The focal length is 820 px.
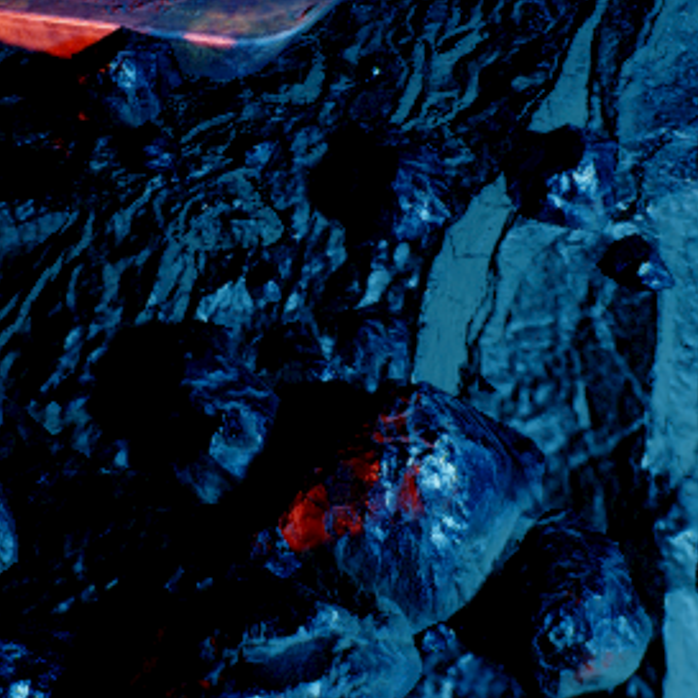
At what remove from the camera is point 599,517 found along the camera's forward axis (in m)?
1.18

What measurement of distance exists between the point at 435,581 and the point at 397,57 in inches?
47.0

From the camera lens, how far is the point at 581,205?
1.48 metres

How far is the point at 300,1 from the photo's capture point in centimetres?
170

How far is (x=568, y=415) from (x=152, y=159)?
85cm

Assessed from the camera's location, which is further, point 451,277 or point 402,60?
point 402,60

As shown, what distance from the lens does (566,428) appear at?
1264mm

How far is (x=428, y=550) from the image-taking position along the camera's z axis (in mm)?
1032

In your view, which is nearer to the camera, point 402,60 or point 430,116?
point 430,116

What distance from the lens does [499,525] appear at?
3.58 ft

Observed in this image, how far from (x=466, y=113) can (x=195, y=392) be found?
88cm

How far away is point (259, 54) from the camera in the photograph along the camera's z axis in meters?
1.65

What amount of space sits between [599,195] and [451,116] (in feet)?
1.15

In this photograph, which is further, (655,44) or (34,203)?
(655,44)

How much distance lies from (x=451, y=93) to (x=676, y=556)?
990mm

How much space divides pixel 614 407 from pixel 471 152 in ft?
1.84

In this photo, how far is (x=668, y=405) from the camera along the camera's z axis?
4.23 feet

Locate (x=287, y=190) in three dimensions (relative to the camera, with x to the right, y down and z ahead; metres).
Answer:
(-0.12, -0.30, 1.50)

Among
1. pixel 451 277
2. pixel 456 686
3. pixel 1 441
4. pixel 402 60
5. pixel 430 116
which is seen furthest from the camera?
pixel 402 60

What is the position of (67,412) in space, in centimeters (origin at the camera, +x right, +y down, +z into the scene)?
(-43, 9, 122)

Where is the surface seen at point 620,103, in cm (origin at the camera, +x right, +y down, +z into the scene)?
(55, -52, 170)

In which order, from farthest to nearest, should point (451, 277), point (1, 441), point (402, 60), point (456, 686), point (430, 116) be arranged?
point (402, 60), point (430, 116), point (451, 277), point (1, 441), point (456, 686)

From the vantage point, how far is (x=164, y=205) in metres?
1.47
